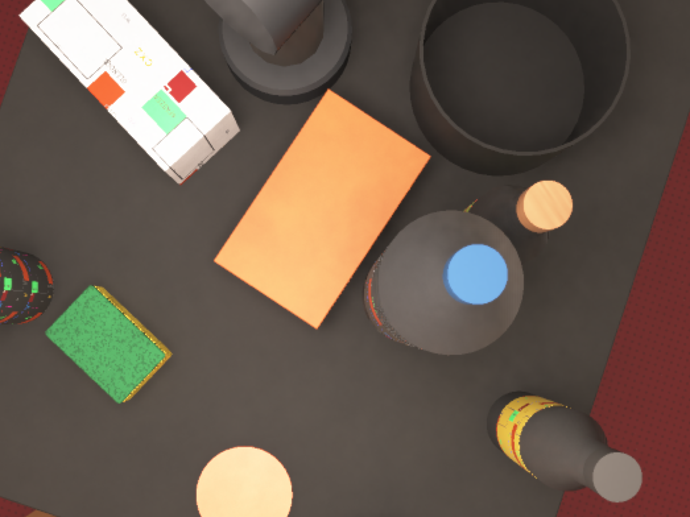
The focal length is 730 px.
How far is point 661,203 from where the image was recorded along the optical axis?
56.90 inches

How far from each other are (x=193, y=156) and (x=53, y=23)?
0.157m

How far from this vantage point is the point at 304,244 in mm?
634

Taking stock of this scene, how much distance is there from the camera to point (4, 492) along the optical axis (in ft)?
2.145

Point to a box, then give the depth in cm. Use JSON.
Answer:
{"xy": [131, 70], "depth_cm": 62.2}

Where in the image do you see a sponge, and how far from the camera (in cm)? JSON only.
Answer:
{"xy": [108, 343], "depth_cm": 63.6}

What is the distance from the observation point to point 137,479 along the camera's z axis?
657 mm

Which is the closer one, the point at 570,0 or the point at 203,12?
the point at 570,0

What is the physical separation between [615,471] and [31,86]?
59.2 centimetres

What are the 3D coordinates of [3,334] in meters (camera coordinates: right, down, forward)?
(-0.313, 0.070, 0.666)

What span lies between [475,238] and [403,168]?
0.242m

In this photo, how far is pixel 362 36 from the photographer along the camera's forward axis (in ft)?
2.286

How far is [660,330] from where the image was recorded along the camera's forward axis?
142.4 cm

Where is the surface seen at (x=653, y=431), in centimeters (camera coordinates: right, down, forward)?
(59.6, 33.5, 140.7)

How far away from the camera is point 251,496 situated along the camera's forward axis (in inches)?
25.76

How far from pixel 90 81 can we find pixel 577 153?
438 millimetres

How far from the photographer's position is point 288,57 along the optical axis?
0.637 m

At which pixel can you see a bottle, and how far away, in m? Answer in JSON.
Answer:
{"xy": [561, 446], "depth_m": 0.498}
